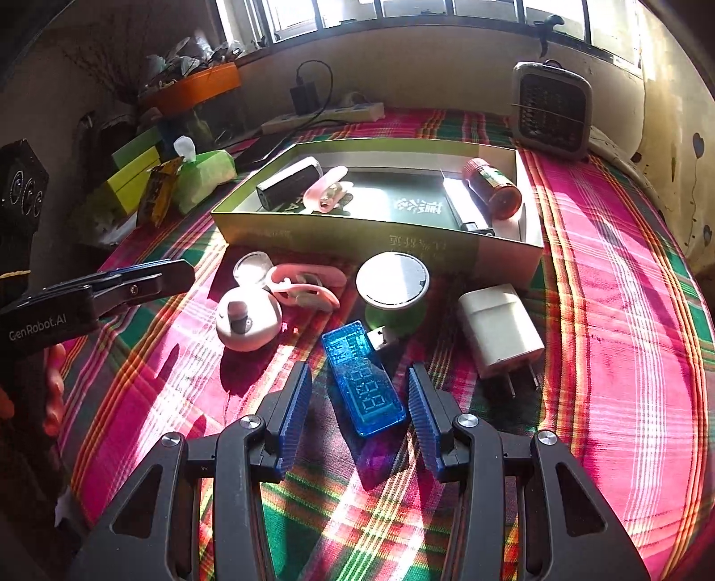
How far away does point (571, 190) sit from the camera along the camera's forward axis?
21.0 centimetres

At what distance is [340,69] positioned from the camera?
0.435m

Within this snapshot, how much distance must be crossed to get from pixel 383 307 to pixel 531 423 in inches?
3.54

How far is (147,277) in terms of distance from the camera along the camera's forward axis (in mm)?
112

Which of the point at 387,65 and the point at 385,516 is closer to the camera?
the point at 385,516

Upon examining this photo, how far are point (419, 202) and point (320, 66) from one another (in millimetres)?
497

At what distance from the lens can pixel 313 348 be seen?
0.479ft

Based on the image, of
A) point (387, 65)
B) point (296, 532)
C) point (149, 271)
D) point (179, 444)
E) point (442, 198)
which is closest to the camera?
point (179, 444)

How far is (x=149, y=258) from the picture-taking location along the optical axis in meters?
0.255

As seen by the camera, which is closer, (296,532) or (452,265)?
(296,532)

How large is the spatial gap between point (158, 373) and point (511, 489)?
0.216 m

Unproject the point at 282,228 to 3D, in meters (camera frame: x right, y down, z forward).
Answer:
(-0.051, -0.050, 0.182)

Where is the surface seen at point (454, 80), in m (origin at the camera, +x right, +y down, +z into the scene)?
(0.193, -0.427, 0.382)

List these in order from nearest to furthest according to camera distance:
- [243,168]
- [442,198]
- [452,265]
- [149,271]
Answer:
[149,271], [452,265], [442,198], [243,168]

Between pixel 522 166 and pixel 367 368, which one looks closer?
pixel 367 368

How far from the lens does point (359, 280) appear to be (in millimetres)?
130

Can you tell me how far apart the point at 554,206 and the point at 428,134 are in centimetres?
22.2

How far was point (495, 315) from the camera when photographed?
117 mm

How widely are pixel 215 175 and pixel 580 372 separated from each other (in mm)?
411

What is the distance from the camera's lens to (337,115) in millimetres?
424

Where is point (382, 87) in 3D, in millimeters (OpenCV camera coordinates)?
(56, -441, 446)

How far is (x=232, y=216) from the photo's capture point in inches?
7.58

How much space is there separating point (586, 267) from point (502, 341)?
0.115 m
